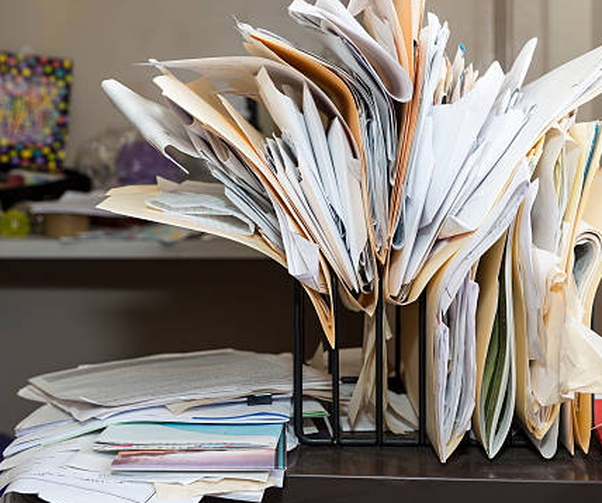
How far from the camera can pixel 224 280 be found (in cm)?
245

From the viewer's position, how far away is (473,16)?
1.69 meters

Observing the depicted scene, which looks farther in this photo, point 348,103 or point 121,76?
point 121,76

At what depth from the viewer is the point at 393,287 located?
0.64 metres

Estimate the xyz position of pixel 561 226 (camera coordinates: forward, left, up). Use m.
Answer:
(0.63, -0.18, 0.02)

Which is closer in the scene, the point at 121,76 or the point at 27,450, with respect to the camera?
the point at 27,450

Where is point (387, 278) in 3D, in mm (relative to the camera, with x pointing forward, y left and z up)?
(647, -60, -19)

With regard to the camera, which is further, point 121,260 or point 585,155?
point 121,260

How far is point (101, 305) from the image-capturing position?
245cm

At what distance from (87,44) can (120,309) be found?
0.70 metres

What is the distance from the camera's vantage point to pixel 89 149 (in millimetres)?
2359

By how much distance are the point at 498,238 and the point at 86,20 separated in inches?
78.9

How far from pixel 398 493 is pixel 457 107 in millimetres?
259

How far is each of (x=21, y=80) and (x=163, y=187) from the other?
178cm

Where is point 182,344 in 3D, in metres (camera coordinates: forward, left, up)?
(2.45, 0.31, -0.24)

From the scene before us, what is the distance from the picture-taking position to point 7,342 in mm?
2464

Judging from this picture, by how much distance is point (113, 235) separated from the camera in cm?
204

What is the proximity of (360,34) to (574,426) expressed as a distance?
310mm

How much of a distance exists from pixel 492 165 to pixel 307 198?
0.13 metres

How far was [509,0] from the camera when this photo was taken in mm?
1598

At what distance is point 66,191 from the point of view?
222cm
